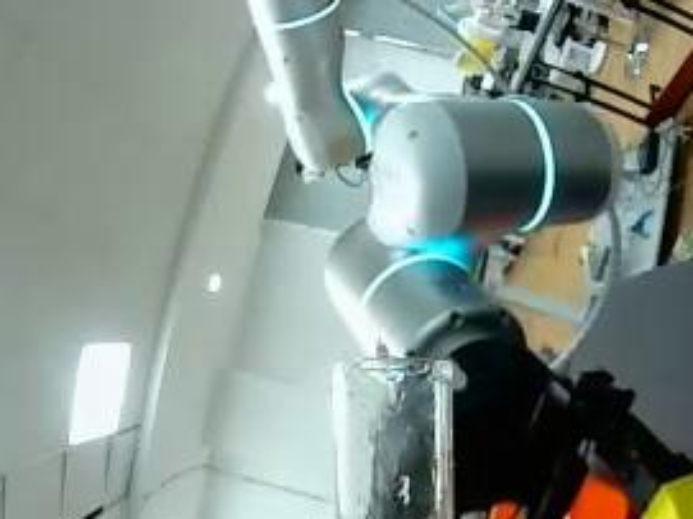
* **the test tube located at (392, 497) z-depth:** 0.09 metres
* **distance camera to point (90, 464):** 2.98 metres
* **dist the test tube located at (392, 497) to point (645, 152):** 2.51 metres
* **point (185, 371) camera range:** 4.23 metres
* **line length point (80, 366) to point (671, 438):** 2.97 metres
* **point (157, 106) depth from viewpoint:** 3.07 metres
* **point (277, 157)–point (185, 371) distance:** 2.38 metres
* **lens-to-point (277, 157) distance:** 5.48 metres
